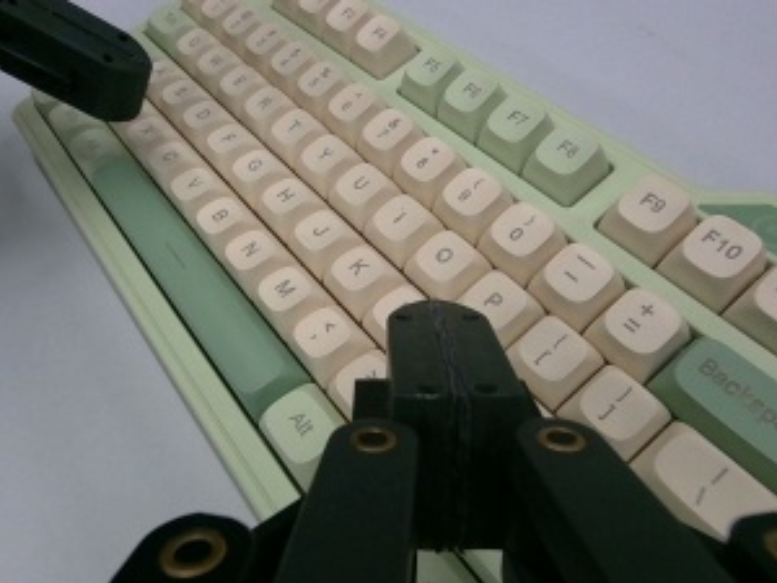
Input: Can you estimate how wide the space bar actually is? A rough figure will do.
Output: about 17 millimetres
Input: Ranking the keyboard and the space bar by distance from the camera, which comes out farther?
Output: the keyboard
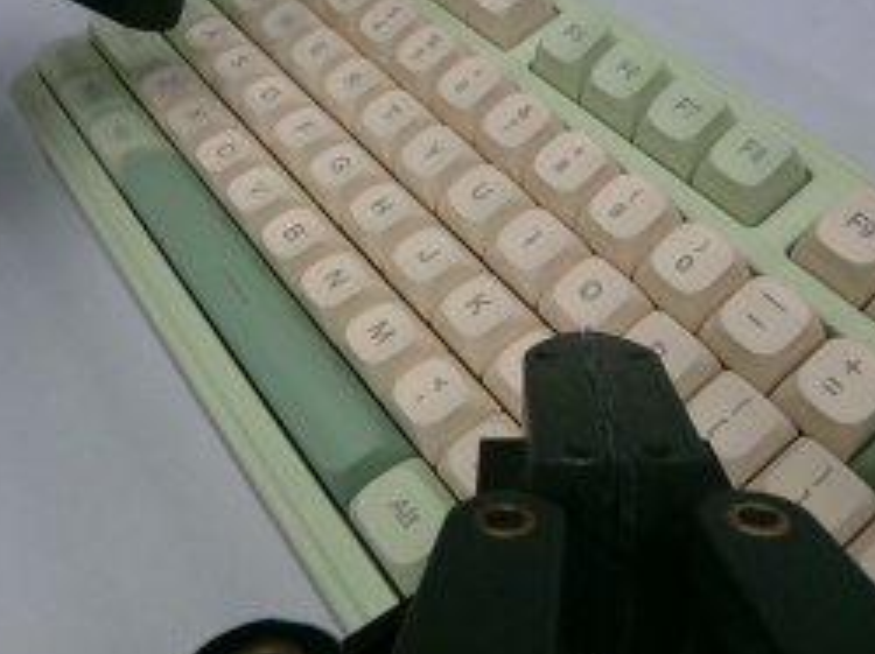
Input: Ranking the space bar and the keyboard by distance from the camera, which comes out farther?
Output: the keyboard
